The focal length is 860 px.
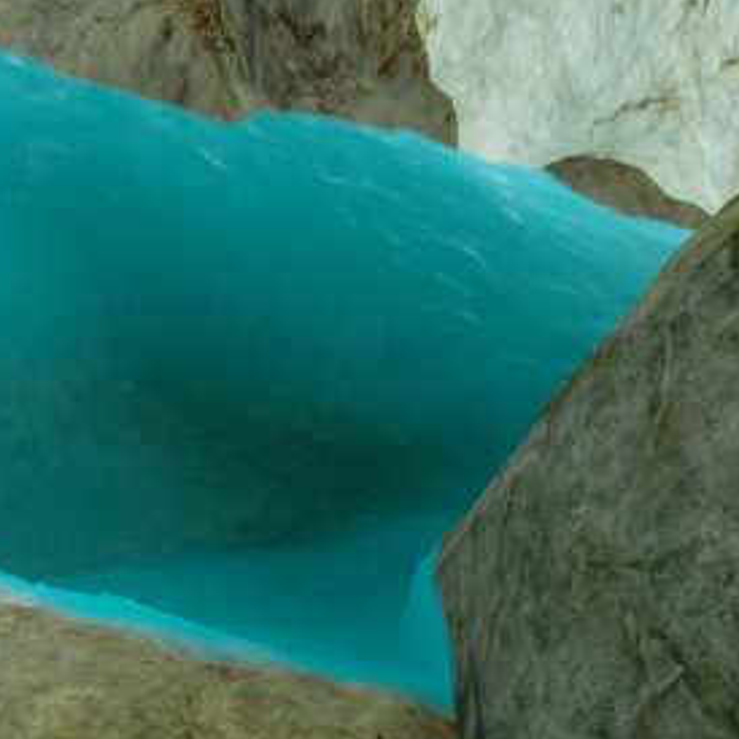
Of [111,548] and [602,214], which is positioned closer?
[111,548]

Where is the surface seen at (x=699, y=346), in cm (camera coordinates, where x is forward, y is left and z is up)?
(488, -193, 13)

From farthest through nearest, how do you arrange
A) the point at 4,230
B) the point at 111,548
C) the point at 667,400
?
the point at 4,230, the point at 111,548, the point at 667,400

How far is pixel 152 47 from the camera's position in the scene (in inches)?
626

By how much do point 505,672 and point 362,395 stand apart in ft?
36.9

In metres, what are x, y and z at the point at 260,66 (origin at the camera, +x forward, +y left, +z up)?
(17.37, 2.05, 5.89)

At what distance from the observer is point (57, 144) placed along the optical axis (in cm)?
1611

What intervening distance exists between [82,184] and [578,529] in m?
13.4

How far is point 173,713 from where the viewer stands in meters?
6.11

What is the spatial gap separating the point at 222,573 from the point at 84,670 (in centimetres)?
583

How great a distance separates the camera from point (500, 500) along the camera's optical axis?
660cm

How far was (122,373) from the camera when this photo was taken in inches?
650

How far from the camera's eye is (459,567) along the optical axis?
25.0 ft

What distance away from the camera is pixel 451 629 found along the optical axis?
7.58 m

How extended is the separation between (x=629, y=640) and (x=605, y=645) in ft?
0.58

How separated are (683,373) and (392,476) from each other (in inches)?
452

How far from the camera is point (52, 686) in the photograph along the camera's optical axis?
6.06 meters

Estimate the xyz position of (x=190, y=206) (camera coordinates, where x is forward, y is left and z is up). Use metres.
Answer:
(16.54, 3.26, 2.99)

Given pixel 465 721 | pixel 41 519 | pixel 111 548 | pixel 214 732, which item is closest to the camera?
pixel 214 732

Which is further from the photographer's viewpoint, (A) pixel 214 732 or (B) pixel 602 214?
(B) pixel 602 214

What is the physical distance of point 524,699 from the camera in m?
5.43

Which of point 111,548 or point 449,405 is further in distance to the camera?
point 449,405

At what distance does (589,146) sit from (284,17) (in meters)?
7.27
